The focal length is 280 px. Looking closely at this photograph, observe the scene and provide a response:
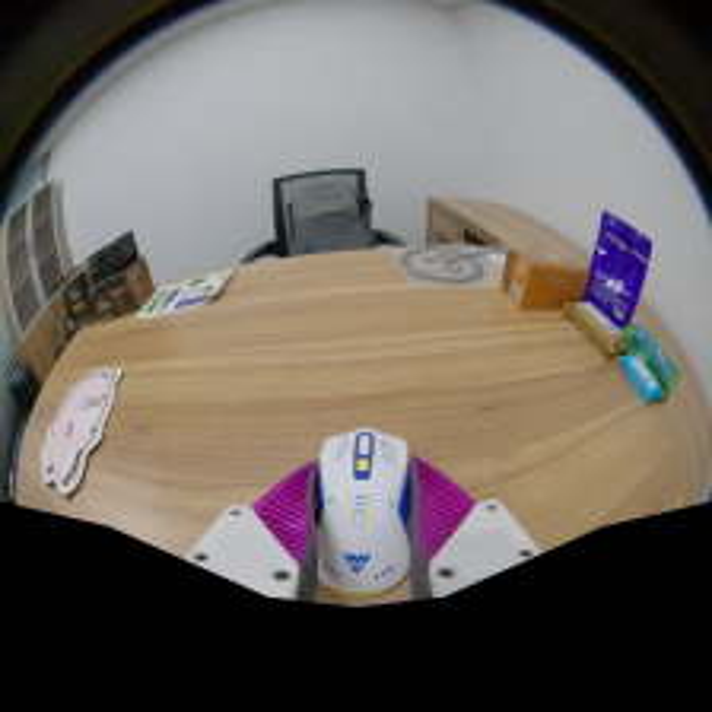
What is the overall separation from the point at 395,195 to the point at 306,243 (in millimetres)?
771

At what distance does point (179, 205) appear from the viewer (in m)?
1.27

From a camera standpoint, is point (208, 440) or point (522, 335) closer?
point (208, 440)

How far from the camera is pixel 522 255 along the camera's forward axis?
331mm

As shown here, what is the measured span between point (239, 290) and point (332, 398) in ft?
1.01

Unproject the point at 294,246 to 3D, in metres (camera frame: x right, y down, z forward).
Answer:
(-0.242, -0.422, 1.004)

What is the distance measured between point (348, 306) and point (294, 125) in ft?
4.68

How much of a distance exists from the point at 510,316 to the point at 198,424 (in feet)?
1.33

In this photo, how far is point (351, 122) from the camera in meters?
1.11

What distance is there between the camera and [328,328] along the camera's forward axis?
0.34 meters

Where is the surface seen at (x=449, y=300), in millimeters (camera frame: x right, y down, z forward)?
(134, -79, 380)

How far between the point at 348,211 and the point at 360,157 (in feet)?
1.93

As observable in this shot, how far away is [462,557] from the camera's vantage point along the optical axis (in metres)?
0.06

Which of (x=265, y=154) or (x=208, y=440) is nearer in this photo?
(x=208, y=440)

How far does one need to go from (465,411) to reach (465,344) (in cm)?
9.8

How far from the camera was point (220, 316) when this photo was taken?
0.39 meters

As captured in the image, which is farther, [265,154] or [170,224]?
[170,224]

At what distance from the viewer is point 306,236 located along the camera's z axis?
1.00m

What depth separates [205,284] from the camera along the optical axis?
1.594 ft

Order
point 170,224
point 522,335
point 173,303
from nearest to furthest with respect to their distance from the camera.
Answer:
point 522,335 < point 173,303 < point 170,224

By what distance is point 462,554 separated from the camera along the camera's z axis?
6.5cm

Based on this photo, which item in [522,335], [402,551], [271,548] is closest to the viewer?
[271,548]

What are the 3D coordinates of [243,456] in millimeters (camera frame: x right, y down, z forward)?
(-96, 86, 211)
